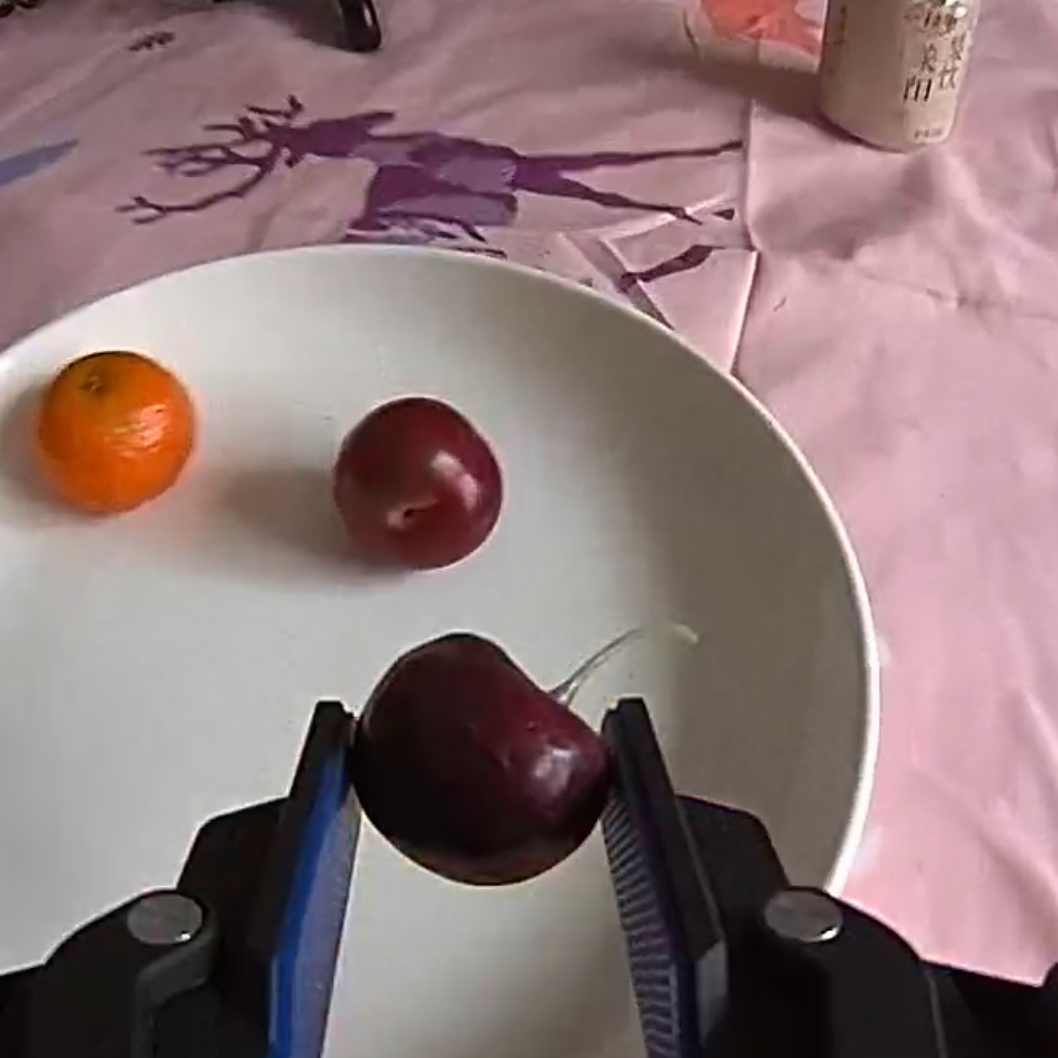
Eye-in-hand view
[request] If you crop this photo a little at a time from the top edge, which of the dark red plum near x=417, y=480 or the dark purple plum near x=482, y=757 gets cut off first?
[reply] the dark red plum
[request] Suppose a light puff of air blows the orange mandarin near x=115, y=429 slightly toward the camera's right. Do the orange mandarin near x=115, y=429 and the dark red plum near x=417, y=480 end up further apart or closer together?
[reply] closer together
[request] If the photo were rotated 180 degrees, which side of the orange mandarin near x=115, y=429 would the dark red plum near x=417, y=480 be on, right or left?
[reply] left
[request] If a horizontal line swept up the image from its bottom edge, which would it touch first, the dark purple plum near x=482, y=757 or the orange mandarin near x=115, y=429?
[reply] the dark purple plum
